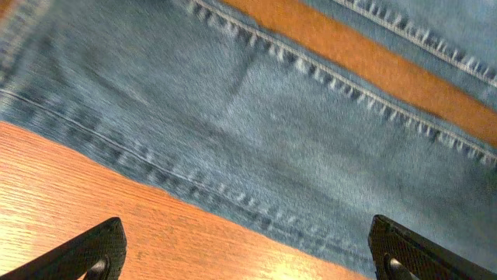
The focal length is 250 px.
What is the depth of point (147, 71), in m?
0.180
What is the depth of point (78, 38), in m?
0.170
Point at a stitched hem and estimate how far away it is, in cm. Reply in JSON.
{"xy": [422, 36], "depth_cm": 22.5}
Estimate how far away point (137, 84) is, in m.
0.179
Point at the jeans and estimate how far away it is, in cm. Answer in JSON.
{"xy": [183, 96], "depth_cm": 18.6}
